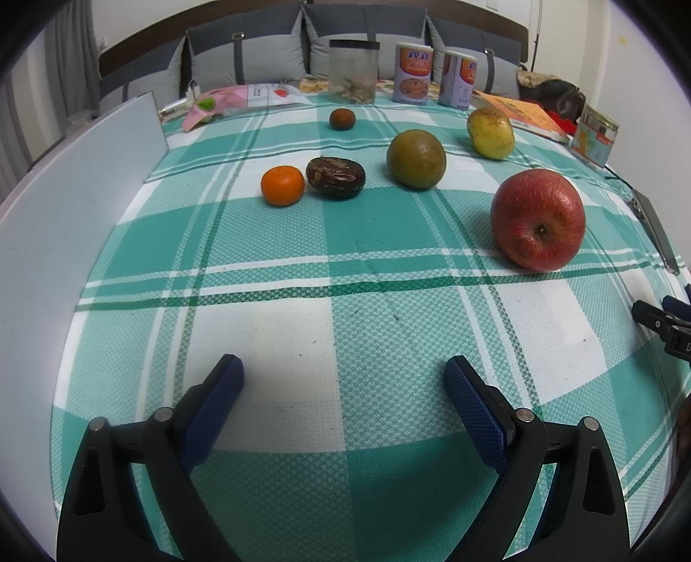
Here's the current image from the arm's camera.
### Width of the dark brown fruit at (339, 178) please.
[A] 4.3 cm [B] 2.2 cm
[A]

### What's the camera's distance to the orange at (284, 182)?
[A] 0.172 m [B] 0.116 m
[A]

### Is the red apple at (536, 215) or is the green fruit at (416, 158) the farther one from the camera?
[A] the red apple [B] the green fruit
[B]

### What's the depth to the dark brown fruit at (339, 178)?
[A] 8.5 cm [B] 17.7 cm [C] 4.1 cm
[B]

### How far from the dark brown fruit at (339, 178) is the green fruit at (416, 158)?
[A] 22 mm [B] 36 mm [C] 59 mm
[C]

